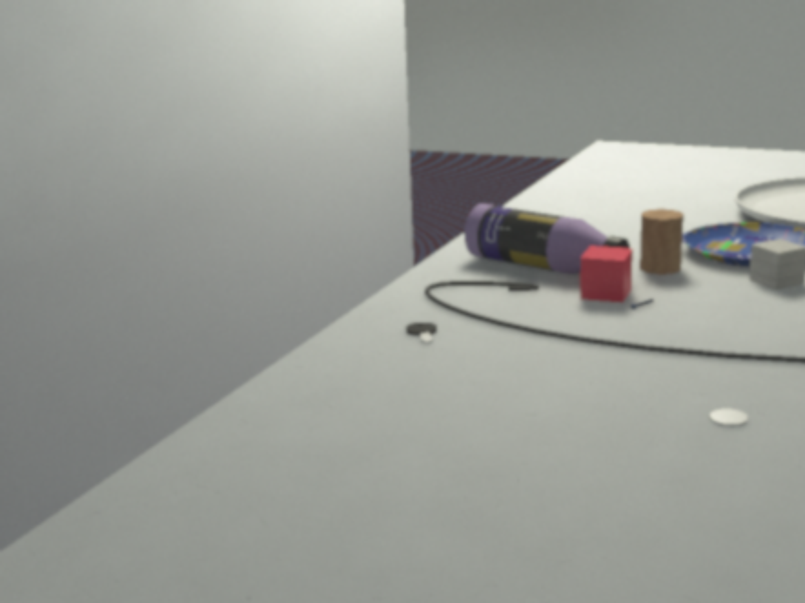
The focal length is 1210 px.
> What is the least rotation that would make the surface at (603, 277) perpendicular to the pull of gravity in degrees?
roughly 90°
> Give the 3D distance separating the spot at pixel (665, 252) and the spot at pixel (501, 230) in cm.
roughly 15.1 centimetres
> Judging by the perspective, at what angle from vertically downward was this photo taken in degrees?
roughly 72°
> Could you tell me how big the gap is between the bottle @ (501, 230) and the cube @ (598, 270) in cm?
roughly 0.6 centimetres
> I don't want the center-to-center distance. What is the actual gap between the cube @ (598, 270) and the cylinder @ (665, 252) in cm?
roughly 5.3 centimetres
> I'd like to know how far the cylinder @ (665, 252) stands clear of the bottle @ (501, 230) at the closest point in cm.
roughly 2.3 centimetres
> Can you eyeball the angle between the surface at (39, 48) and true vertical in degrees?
roughly 0°
